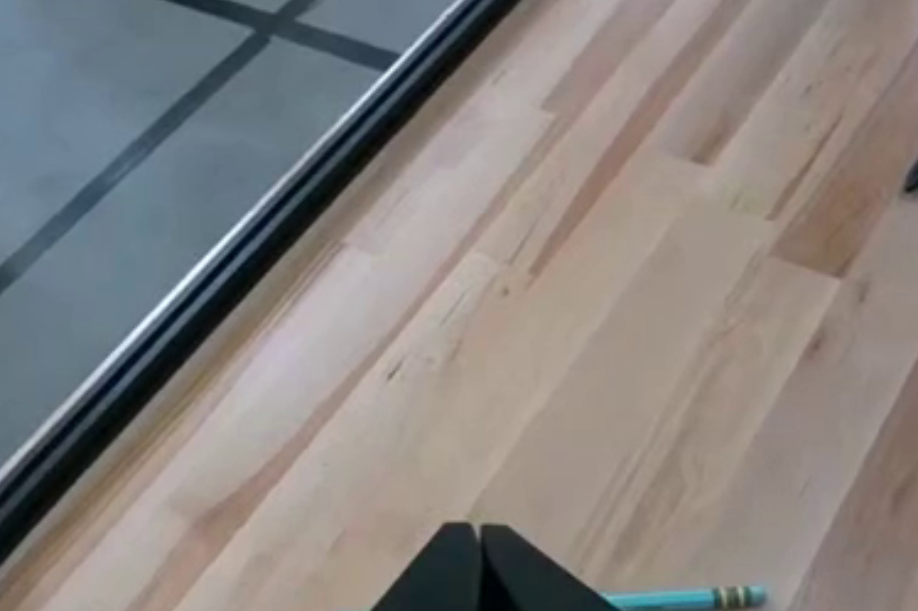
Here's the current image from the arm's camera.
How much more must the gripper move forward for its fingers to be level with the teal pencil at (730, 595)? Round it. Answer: approx. 19cm
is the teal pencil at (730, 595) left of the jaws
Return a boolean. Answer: false
